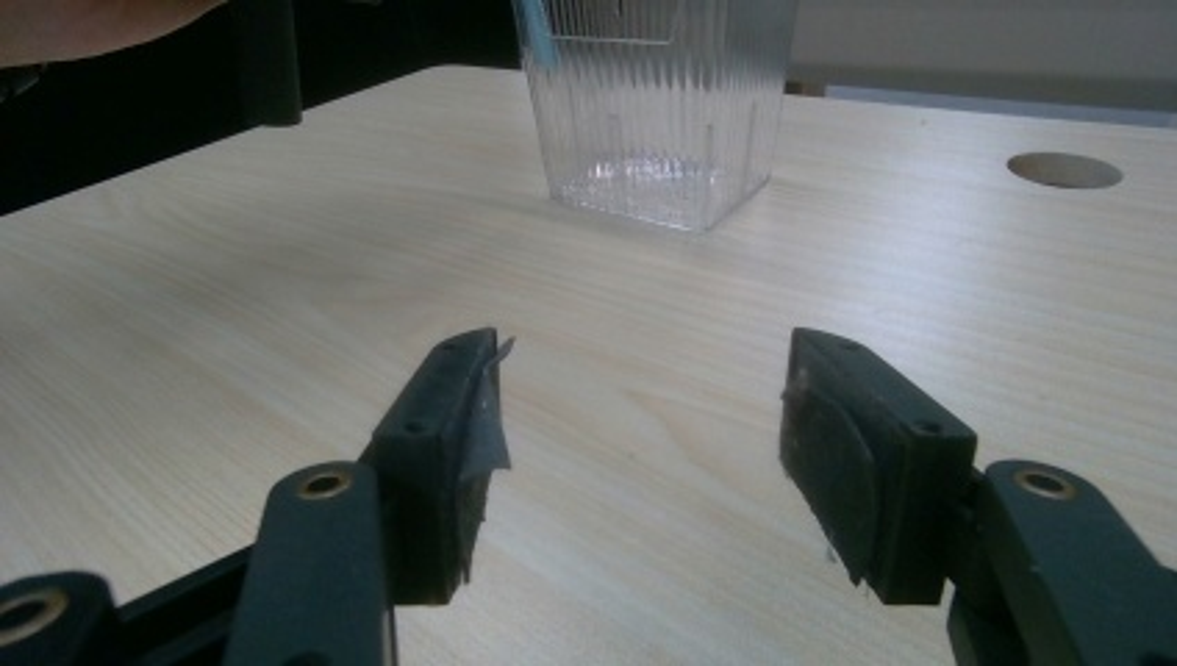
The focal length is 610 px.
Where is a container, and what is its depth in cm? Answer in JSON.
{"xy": [656, 73], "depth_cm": 25.2}
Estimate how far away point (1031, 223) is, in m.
0.272
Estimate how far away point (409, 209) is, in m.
0.339
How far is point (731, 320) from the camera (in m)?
0.233
